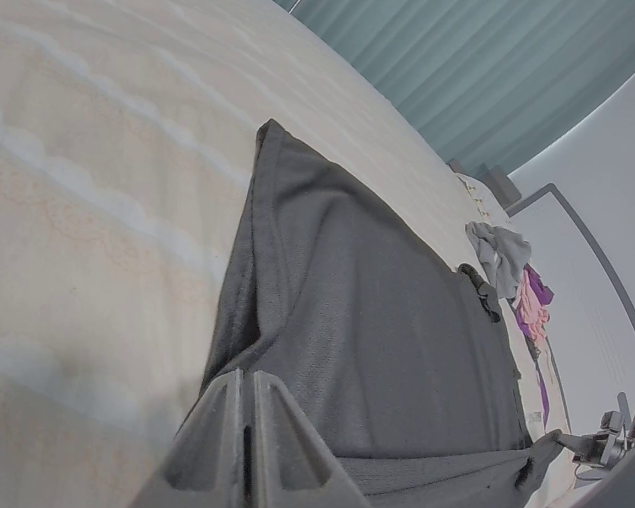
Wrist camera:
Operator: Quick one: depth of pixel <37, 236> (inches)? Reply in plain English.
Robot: 3.0 inches from the camera.
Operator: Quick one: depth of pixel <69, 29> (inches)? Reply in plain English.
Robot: 4.7 inches from the camera.
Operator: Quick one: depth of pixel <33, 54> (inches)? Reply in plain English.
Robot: 3.6 inches from the camera.
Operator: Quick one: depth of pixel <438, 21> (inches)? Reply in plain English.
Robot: 46.7 inches from the camera.
